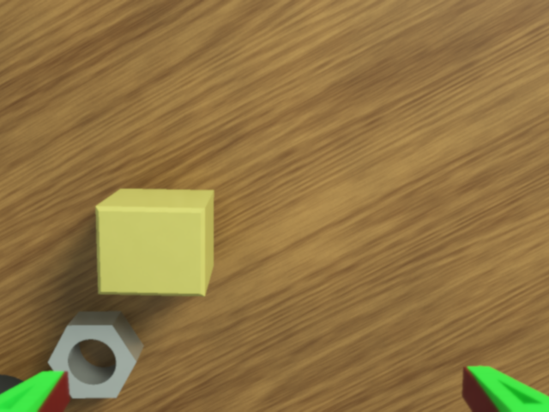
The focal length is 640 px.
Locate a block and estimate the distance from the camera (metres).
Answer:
[155,242], 0.225 metres

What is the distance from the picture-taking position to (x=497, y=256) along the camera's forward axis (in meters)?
0.273

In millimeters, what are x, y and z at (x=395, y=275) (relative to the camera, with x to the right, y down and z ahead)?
(52, 30, 274)

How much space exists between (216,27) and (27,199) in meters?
0.107

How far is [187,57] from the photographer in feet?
0.840

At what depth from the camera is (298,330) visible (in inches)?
10.93

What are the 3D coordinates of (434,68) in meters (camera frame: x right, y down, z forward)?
(0.064, -0.055, 0.259)

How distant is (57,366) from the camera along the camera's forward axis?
261 mm

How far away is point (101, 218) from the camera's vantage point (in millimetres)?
223

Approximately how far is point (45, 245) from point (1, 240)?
0.74 inches

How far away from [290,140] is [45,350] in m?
0.142

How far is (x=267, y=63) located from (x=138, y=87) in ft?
0.175

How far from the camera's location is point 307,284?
274mm

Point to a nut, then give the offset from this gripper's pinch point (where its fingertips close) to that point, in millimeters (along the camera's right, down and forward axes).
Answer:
[91, 374], offset (-77, 41, 159)

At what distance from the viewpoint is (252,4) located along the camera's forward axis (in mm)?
253

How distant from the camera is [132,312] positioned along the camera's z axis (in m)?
0.275
